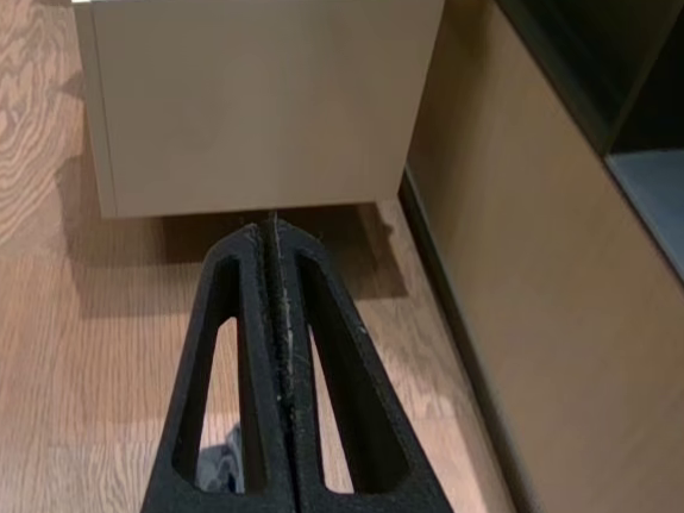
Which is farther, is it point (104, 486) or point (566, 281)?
point (104, 486)

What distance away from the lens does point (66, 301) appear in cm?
96.4

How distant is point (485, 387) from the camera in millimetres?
906

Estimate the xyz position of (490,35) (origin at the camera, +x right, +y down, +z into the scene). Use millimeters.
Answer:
(148, -229, 838)

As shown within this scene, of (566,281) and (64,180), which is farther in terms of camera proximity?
(64,180)

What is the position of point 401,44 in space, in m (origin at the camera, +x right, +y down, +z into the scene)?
(0.060, -0.230, 0.862)

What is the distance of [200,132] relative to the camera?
0.87 meters

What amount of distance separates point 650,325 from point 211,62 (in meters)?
0.49

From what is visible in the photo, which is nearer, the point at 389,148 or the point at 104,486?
the point at 104,486

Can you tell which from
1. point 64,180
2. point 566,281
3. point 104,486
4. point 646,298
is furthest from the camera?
point 64,180

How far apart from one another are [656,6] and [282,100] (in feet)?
1.25

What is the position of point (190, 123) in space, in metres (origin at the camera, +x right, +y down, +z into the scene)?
(-0.171, -0.152, 0.857)

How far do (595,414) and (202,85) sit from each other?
19.74 inches

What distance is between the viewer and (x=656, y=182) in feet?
2.07

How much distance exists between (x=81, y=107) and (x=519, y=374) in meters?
0.83

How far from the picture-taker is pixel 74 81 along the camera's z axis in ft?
4.27

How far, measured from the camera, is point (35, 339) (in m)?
0.92

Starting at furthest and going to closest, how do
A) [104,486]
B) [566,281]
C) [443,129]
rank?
[443,129], [104,486], [566,281]

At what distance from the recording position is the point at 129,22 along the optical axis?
74.9cm

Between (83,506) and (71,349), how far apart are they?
0.21 metres

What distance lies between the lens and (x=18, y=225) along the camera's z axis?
3.423 ft

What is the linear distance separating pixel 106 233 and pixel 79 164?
0.530 feet

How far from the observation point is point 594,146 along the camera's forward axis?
2.177ft
